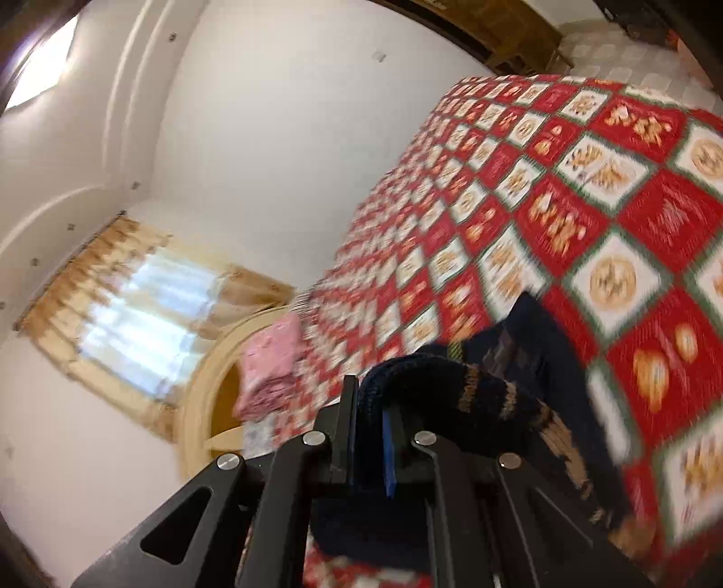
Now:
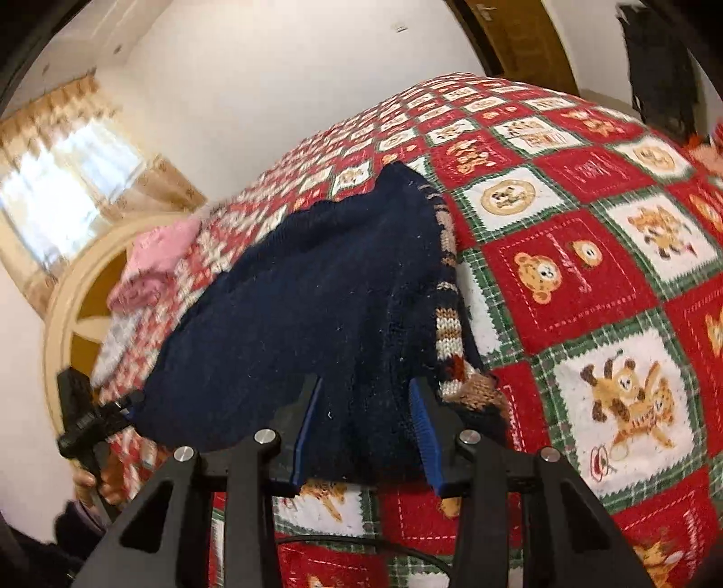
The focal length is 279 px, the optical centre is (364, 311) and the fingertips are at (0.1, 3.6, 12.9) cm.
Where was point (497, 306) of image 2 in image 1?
[623, 421]
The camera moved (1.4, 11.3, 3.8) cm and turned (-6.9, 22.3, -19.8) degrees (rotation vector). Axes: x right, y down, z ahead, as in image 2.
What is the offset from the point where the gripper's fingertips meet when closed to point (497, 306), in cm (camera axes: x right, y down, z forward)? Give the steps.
Same point in image 1: (623, 421)
Lens distortion: too large to triangulate
Estimated depth ≈ 15.5 cm
Right of the camera ≈ 8.1 cm
Down from the camera ≈ -0.3 cm
From the fingertips = (right, down, depth) - fingertips = (8.1, -0.3, 15.5) - (0.1, 3.6, 12.9) = (8.0, -3.9, 2.6) cm
Would closing now pinch that exact spot? no
